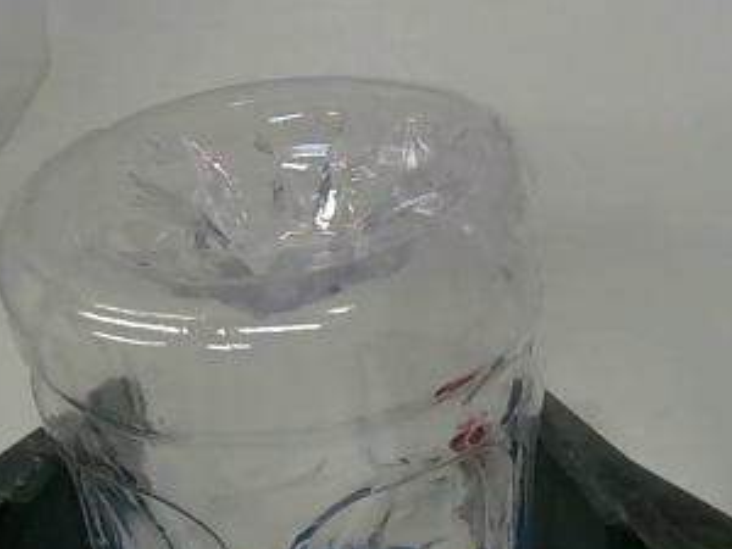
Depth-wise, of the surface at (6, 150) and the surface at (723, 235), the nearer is the surface at (723, 235).
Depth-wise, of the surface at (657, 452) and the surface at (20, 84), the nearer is the surface at (657, 452).
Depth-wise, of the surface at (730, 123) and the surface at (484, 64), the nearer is the surface at (730, 123).
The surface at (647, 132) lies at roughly 40 cm from the camera.
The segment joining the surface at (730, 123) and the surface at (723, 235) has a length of 5 cm.
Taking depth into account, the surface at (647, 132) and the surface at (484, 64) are 9 cm apart.
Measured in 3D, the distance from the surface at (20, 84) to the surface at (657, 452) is 43 cm.
